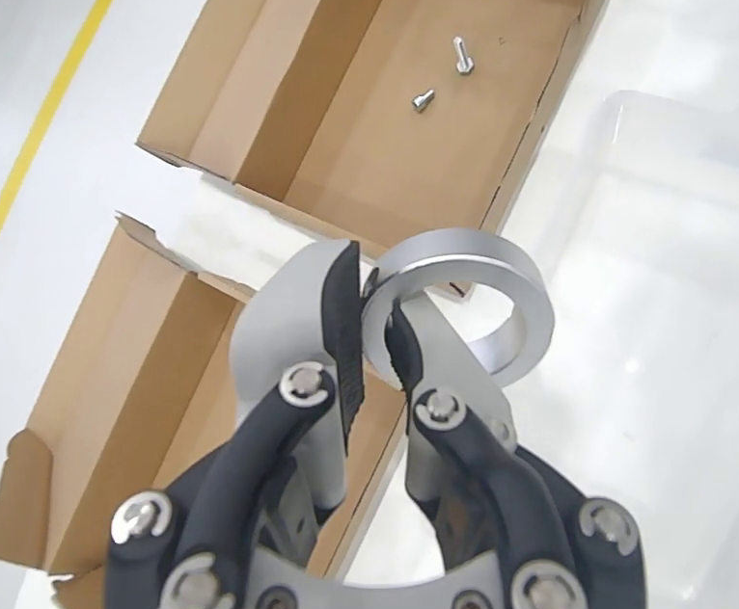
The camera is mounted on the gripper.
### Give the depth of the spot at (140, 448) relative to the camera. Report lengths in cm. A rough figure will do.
That's 44 centimeters.

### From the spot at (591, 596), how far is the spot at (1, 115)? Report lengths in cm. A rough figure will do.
Estimated: 248 centimeters.

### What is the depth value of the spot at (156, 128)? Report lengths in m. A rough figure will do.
The camera is 0.55 meters from the spot at (156, 128).

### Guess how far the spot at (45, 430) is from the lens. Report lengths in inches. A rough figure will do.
23 inches, roughly.

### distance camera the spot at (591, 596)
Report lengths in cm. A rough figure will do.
The camera is 7 centimeters from the spot at (591, 596).

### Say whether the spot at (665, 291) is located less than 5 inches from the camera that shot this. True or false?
false

